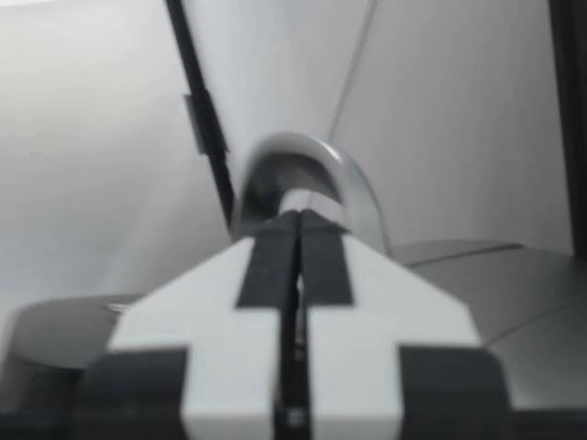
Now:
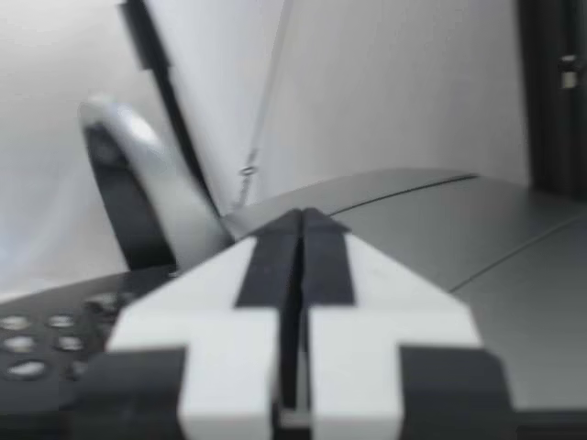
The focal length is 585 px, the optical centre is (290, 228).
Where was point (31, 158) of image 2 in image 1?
[90, 232]
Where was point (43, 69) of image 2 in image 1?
[110, 151]
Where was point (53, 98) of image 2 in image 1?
[116, 178]
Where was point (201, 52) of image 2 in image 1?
[256, 140]
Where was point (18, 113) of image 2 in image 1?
[83, 190]
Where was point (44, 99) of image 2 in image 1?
[108, 178]
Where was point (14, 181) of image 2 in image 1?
[71, 253]
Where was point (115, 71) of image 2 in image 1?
[174, 155]
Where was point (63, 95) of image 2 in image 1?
[126, 175]
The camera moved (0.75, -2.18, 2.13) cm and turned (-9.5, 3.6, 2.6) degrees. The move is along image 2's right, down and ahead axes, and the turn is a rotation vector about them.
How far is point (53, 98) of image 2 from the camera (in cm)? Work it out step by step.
Same point in image 1: (116, 178)
Lens distortion: small
With the camera's turn undone = (116, 178) rotated by (9.5, -3.6, -2.6) degrees = (65, 85)
Disparity in y = 85 - 98 = -13 px
Pixels from centre = 85 - 228 = -143 px
Depth = (focal length × move down - pixels from centre × move ahead) / disparity = (585 × (-2.18) - (-143) × 2.13) / (-13) = (-1275.3 - (-304.59)) / (-13) = -970.71 / (-13) = 74.7 cm
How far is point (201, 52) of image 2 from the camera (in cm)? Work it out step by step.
Same point in image 1: (256, 140)
Lens distortion: small
With the camera's turn undone = (256, 140) rotated by (9.5, -3.6, -2.6) degrees = (210, 39)
Disparity in y = 39 - 52 = -13 px
Pixels from centre = 39 - 228 = -189 px
Depth = (focal length × move down - pixels from centre × move ahead) / disparity = (585 × (-2.18) - (-189) × 2.13) / (-13) = (-1275.3 - (-402.57)) / (-13) = -872.73 / (-13) = 67.1 cm
